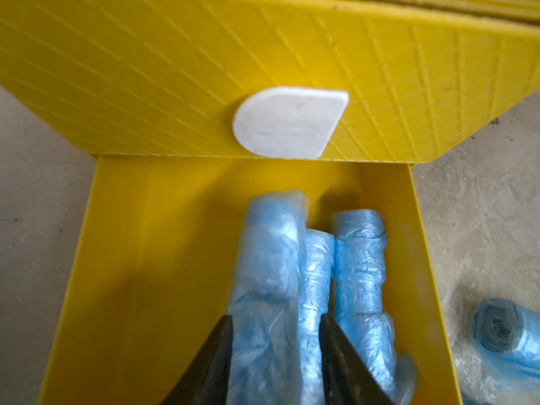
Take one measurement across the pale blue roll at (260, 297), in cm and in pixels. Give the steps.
True size ≈ 3.2 cm
Edges: (229, 296), (297, 299)
Apparent size = √((297 - 229)² + (299 - 296)²) = 68 px
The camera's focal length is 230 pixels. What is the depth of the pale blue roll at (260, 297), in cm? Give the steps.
Distance = focal length × true size / apparent size = 230 × 3.2 / 68 = 10.8 cm
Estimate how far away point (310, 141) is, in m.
0.089
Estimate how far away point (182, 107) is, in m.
0.082
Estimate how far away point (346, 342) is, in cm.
7.6
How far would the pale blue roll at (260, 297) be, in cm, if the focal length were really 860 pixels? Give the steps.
Distance = focal length × true size / apparent size = 860 × 3.2 / 68 = 40.5 cm
